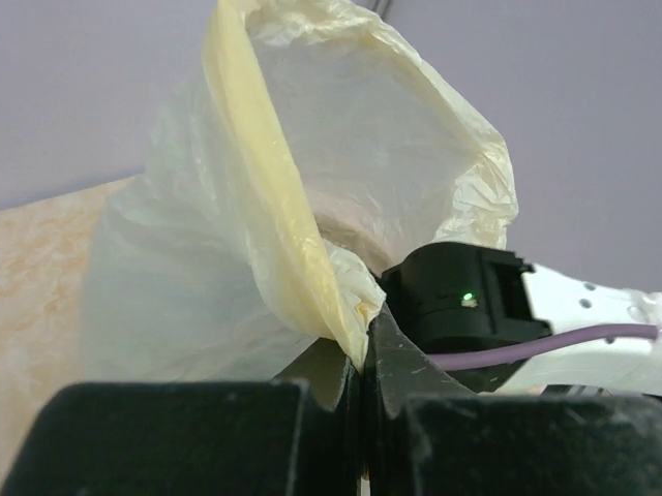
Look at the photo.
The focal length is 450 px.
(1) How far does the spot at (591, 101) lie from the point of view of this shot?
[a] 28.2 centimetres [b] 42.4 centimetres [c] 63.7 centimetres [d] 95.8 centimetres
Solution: [c] 63.7 centimetres
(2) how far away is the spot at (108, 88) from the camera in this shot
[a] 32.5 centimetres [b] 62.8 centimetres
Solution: [b] 62.8 centimetres
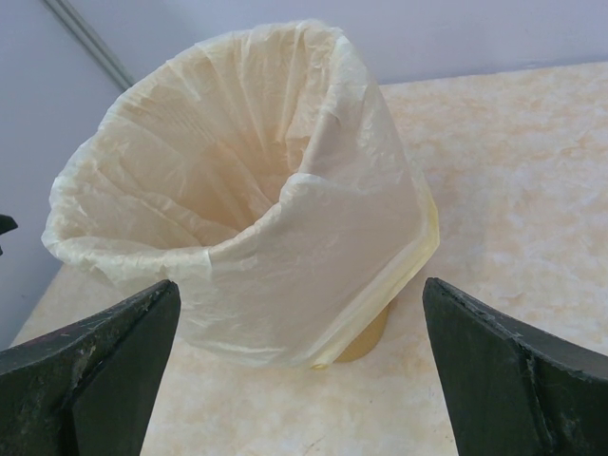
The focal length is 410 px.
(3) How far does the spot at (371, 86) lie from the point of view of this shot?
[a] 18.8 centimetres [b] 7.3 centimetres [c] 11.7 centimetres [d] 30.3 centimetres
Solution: [d] 30.3 centimetres
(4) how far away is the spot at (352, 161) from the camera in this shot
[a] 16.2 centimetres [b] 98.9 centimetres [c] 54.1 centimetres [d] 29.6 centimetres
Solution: [d] 29.6 centimetres
